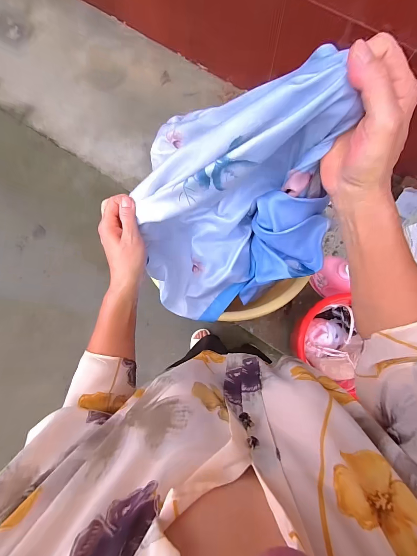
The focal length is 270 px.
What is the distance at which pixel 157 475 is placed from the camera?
0.678ft

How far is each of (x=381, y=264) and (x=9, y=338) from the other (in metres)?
1.819

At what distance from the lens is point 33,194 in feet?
5.459

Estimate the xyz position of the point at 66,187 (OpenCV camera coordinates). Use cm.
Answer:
(-89.5, -57.0, 167.3)

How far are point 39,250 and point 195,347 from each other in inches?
43.42

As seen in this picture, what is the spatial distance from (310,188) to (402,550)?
0.328 m

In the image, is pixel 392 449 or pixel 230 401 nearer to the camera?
pixel 392 449

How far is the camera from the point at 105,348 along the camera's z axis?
1.238ft

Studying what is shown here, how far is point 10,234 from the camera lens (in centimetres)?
162.8

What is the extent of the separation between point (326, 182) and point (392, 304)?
5.94 inches

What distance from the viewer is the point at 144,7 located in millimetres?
1933

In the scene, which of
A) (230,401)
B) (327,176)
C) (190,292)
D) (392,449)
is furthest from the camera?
(190,292)

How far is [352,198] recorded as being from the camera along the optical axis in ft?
0.836

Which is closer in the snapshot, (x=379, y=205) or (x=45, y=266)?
(x=379, y=205)

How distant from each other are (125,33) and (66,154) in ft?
3.139

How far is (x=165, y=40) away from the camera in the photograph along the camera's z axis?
202.3 cm

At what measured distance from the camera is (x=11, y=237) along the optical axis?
64.08 inches

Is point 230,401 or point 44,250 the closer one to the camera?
point 230,401

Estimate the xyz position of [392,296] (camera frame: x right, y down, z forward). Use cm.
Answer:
(19.9, 2.1, 28.7)

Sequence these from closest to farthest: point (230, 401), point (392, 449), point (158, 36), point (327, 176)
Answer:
1. point (392, 449)
2. point (327, 176)
3. point (230, 401)
4. point (158, 36)

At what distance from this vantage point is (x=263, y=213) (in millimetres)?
366

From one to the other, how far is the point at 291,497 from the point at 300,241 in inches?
11.65

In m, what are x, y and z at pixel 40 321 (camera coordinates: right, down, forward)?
(-0.981, 0.256, 1.555)
